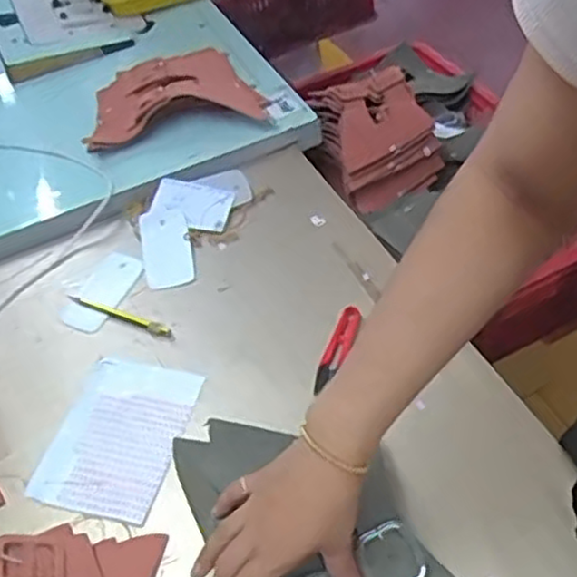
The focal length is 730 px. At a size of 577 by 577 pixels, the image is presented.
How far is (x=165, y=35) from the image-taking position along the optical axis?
3.521 ft

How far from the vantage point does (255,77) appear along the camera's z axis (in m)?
0.962

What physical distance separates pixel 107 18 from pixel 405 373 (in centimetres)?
84.6

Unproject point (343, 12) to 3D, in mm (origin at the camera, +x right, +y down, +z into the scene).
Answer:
(129, -646, 1682)

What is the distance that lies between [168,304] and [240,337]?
9.0 cm

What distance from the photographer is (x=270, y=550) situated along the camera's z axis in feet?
1.619

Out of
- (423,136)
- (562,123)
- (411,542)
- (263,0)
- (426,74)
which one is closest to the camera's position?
(562,123)

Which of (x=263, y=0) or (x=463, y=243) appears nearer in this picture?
(x=463, y=243)

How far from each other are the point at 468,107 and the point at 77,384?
0.815m

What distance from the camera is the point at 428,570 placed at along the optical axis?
52.7cm

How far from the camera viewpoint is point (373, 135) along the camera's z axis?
1002mm

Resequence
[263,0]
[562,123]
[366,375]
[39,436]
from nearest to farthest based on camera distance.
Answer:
1. [562,123]
2. [366,375]
3. [39,436]
4. [263,0]

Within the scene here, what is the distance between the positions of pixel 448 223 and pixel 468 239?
0.016 meters

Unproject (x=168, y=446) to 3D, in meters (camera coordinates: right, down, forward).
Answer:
(-0.106, 0.140, 0.650)

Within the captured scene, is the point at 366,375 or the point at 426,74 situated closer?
the point at 366,375

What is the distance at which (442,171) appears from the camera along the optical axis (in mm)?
1033

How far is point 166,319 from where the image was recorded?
73.9cm

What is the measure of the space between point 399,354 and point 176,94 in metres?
0.556

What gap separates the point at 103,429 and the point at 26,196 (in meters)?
0.484

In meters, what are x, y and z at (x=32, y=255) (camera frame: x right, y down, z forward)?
(-0.285, -0.037, 0.813)

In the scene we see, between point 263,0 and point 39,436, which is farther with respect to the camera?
point 263,0

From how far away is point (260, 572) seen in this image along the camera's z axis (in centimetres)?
49.8

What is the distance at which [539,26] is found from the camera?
310mm
